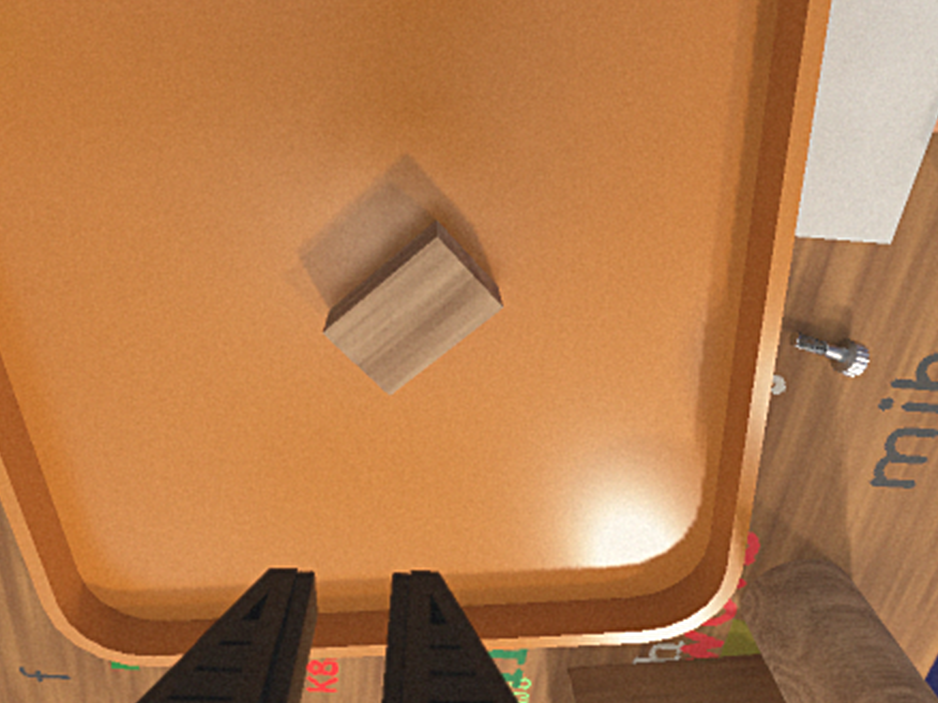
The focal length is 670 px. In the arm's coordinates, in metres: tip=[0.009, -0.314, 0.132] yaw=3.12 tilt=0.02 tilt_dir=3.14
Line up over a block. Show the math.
Block: at (412, 309)
Spot straight below the gripper: (387, 320)
Error right in the image ≈ 0.007 m
Error up in the image ≈ 0.002 m
Image right, in the arm's axes = (cos(yaw), sin(yaw)) = (cos(3.12), sin(3.12)) = (-1.000, 0.022)
Image up, in the arm's axes = (-sin(yaw), cos(yaw)) = (-0.022, -1.000)
Move = error right · image right + error up · image up = 0.007 · (-1.000, 0.022) + 0.002 · (-0.022, -1.000) = (-0.007, -0.002) m
Goal = tip + move = (0.009, -0.314) + (-0.007, -0.002) = (0.002, -0.316) m
Length of the move = √((-0.007)² + (-0.002)²) = 0.007 m
Lined up before moving (within 0.02 m)? 0.007 < 0.02, so yes
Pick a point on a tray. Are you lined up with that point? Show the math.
Tray: at (285, 144)
Spot straight below the gripper: (387, 320)
Error right in the image ≈ -0.024 m
Error up in the image ≈ 0.039 m
Image right, in the arm's axes = (cos(yaw), sin(yaw)) = (cos(3.12), sin(3.12)) = (-1.000, 0.022)
Image up, in the arm's axes = (-sin(yaw), cos(yaw)) = (-0.022, -1.000)
Move = error right · image right + error up · image up = -0.024 · (-1.000, 0.022) + 0.039 · (-0.022, -1.000) = (0.023, -0.040) m
Goal = tip + move = (0.009, -0.314) + (0.023, -0.040) = (0.032, -0.354) m
Length of the move = √(0.023² + (-0.040)²) = 0.046 m
Lined up (within 0.02 m)? 0.046 ≥ 0.02, so no
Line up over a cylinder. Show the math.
Cylinder: at (855, 686)
Spot straight below the gripper: (387, 320)
Error right in the image ≈ 0.124 m
Error up in the image ≈ -0.096 m
Image right, in the arm's axes = (cos(yaw), sin(yaw)) = (cos(3.12), sin(3.12)) = (-1.000, 0.022)
Image up, in the arm's axes = (-sin(yaw), cos(yaw)) = (-0.022, -1.000)
Move = error right · image right + error up · image up = 0.124 · (-1.000, 0.022) + (-0.096) · (-0.022, -1.000) = (-0.122, 0.099) m
Goal = tip + move = (0.009, -0.314) + (-0.122, 0.099) = (-0.113, -0.215) m
Length of the move = √((-0.122)² + 0.099²) = 0.157 m
Lined up before moving (within 0.02 m)? 0.157 ≥ 0.02, so no
